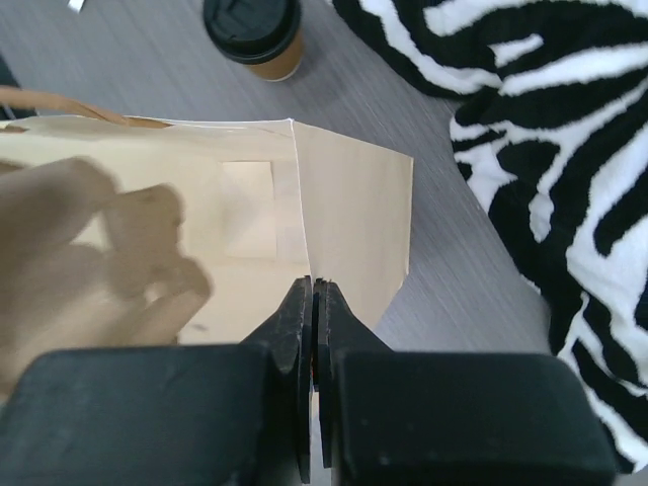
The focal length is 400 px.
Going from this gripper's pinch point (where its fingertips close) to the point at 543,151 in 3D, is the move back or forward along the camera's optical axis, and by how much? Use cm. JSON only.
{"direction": "forward", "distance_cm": 15.9}

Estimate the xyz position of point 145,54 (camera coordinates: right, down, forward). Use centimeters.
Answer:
(-20.9, -21.8, 45.5)

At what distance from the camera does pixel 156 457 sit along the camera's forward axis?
29mm

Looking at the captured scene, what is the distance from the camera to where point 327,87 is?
43.2cm

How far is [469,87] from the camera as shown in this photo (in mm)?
373

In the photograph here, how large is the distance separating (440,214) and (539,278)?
0.12m

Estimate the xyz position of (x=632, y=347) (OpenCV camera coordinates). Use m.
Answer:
(0.270, 0.093, 0.346)

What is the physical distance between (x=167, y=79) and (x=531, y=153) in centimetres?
39.1

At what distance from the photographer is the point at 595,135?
10.80 inches

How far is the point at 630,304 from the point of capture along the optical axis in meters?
0.32

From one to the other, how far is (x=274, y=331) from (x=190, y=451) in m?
0.06

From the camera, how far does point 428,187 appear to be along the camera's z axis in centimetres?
42.4

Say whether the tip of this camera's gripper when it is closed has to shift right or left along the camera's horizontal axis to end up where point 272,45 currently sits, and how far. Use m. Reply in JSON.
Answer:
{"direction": "left", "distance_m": 0.043}

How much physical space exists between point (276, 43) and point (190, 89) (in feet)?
0.51

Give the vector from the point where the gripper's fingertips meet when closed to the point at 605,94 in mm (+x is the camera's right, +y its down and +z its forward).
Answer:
(188, -116, 110)

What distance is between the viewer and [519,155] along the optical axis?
0.33 meters

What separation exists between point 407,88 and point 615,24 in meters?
0.20

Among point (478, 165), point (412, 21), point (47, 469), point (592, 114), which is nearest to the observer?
point (47, 469)

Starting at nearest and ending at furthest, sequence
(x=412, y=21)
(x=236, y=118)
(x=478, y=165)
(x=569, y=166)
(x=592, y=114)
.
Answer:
(x=592, y=114) < (x=569, y=166) < (x=412, y=21) < (x=478, y=165) < (x=236, y=118)

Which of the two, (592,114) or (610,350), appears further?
(610,350)

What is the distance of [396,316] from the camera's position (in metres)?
0.43

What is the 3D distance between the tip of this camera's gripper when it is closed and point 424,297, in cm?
30.4

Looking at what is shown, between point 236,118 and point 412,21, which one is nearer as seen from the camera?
point 412,21

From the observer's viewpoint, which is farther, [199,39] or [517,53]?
[199,39]

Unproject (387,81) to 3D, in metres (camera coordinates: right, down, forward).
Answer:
(0.066, -0.173, 0.425)

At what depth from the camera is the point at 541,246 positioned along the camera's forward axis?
0.40 meters

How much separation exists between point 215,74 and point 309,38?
0.370 ft
